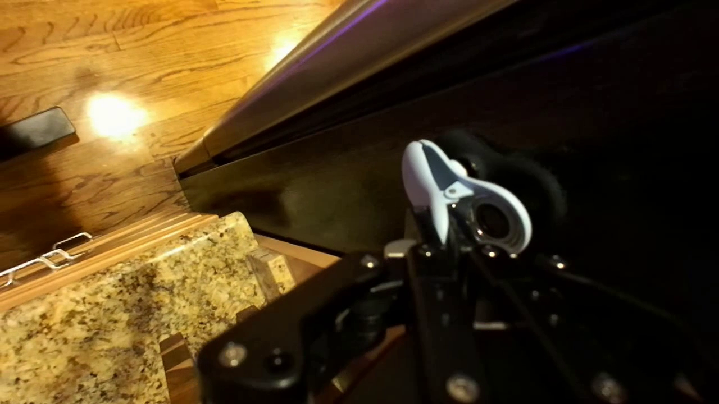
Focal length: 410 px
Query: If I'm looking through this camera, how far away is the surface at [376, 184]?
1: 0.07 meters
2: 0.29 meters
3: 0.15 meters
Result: 2
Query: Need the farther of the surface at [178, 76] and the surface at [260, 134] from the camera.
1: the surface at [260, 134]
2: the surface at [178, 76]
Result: 2
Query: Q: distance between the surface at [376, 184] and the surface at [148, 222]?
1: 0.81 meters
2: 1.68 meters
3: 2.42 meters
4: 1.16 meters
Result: 1
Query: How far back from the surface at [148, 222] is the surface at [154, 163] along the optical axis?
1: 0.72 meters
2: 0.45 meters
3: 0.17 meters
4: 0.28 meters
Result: 2
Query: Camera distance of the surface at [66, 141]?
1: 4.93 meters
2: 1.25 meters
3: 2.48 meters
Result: 2
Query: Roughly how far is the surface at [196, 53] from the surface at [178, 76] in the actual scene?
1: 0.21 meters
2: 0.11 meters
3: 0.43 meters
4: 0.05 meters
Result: 2
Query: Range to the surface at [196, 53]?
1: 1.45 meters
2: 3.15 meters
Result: 1
